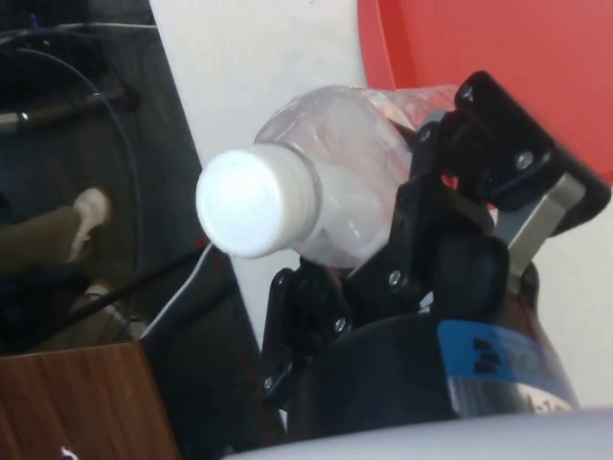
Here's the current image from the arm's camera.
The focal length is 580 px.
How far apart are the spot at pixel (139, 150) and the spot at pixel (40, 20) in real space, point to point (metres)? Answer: Around 0.379 m
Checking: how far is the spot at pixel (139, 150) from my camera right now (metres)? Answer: Around 1.571 m
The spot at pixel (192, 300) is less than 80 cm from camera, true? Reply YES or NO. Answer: NO
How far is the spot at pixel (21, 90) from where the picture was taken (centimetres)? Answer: Around 145.3 cm
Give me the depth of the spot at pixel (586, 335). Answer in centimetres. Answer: Around 50.6 cm
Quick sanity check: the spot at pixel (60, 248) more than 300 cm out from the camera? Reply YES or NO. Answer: NO
